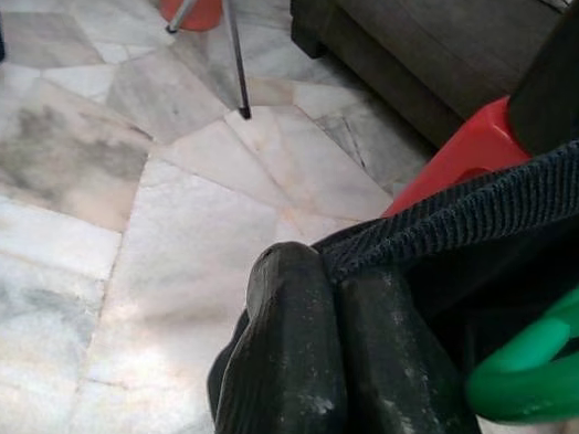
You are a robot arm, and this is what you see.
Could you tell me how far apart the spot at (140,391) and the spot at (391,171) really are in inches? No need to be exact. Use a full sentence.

As the crow flies, the spot at (140,391) to the spot at (391,171) is 32 inches.

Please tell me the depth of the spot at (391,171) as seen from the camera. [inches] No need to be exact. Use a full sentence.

The distance from the camera to the spot at (391,171) is 47 inches.

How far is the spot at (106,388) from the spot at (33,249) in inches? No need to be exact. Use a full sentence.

The vector from the spot at (106,388) to the spot at (33,249) has a length of 12 inches.

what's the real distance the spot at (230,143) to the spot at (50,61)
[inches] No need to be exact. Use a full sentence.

The real-world distance between the spot at (230,143) and the spot at (50,61) is approximately 19 inches.

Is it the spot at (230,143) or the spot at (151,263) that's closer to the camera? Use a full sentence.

Between the spot at (230,143) and the spot at (151,263), the one that comes first in depth is the spot at (151,263).

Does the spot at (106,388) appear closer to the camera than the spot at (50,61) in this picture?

Yes

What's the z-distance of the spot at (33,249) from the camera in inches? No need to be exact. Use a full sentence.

In this image, the depth of the spot at (33,249) is roughly 32 inches.

